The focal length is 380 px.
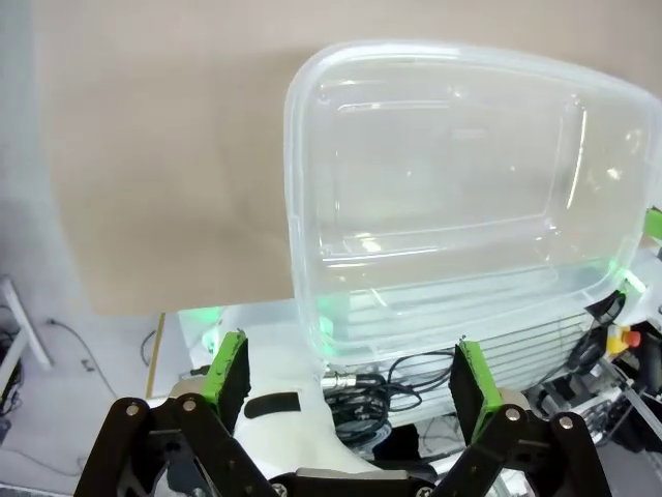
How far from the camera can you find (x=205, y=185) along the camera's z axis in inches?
11.13

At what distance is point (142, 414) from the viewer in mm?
92

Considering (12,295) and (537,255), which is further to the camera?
(12,295)

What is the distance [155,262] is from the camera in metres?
0.304

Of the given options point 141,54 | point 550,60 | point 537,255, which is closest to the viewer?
point 141,54

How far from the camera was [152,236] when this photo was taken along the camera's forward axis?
292 mm

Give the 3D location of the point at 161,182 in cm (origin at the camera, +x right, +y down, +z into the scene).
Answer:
(-13.4, -5.6, 27.3)

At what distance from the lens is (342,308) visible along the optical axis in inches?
14.37

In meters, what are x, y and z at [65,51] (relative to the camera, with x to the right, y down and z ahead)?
(-0.201, -0.153, 0.202)

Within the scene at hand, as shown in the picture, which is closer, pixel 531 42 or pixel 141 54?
pixel 141 54

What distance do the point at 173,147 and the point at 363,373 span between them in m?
0.481

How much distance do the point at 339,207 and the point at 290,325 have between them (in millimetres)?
208

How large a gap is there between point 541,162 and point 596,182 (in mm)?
106

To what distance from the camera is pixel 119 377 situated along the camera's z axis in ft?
5.123

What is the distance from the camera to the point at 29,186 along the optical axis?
1.056 m

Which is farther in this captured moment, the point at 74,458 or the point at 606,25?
the point at 74,458

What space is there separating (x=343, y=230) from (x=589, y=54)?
1.055ft

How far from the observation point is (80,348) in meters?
1.443

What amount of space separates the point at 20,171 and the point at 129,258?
49.12 inches

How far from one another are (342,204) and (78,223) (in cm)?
23.2

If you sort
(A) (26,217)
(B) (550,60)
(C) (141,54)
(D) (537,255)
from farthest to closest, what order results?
(A) (26,217)
(D) (537,255)
(B) (550,60)
(C) (141,54)

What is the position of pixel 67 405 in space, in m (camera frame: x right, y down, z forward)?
(-1.465, 0.842, 1.598)

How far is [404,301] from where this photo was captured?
37.8 centimetres
